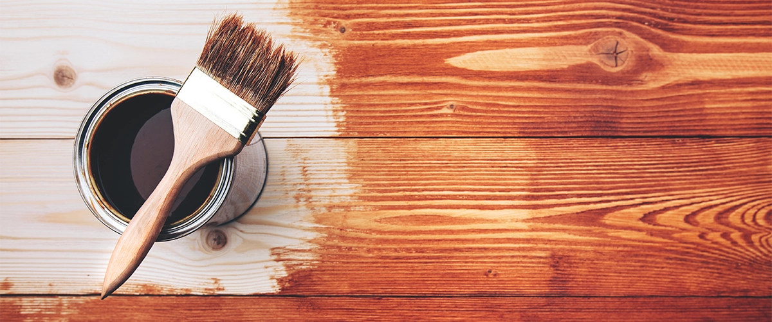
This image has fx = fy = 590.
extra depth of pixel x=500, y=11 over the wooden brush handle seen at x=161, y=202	14.1 centimeters
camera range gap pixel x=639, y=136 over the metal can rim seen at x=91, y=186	11.5 centimeters
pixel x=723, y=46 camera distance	51.0 centimeters
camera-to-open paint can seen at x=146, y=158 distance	42.6 centimeters
